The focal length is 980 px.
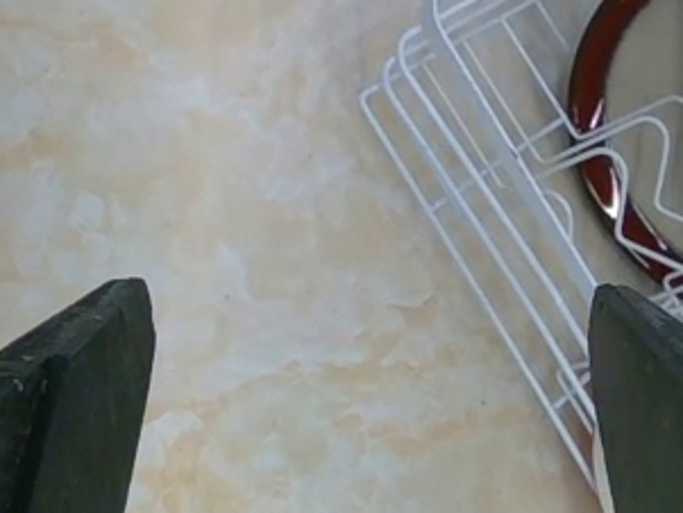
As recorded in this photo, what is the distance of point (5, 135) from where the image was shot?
0.403 metres

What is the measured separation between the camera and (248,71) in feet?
1.502

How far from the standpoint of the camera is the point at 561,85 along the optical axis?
1.777ft

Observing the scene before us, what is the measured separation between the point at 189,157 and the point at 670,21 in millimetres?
237

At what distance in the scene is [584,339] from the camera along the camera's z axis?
51.1 centimetres

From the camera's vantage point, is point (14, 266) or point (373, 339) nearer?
point (14, 266)

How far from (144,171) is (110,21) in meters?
0.071

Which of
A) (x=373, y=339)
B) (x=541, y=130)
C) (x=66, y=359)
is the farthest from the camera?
(x=541, y=130)

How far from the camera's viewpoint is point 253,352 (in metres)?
0.430

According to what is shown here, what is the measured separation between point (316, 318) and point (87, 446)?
0.328 m

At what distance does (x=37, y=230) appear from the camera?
401 mm

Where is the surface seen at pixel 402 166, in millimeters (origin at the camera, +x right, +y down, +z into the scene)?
(30, -45, 484)

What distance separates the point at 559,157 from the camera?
0.524 m

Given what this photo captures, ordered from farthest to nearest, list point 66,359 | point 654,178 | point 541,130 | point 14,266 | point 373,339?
point 541,130 → point 654,178 → point 373,339 → point 14,266 → point 66,359

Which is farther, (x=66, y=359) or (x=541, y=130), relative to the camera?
(x=541, y=130)

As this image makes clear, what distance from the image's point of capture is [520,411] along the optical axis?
1.588 feet

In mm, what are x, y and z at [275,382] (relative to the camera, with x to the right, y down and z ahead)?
(-28, 54, 432)

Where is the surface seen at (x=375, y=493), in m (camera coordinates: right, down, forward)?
(0.015, 0.104, 0.442)

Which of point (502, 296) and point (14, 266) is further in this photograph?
point (502, 296)

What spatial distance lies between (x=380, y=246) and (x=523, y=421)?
111 millimetres

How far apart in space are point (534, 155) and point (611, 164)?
4.3 centimetres

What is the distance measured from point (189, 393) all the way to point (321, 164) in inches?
4.90

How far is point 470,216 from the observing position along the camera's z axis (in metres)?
0.496
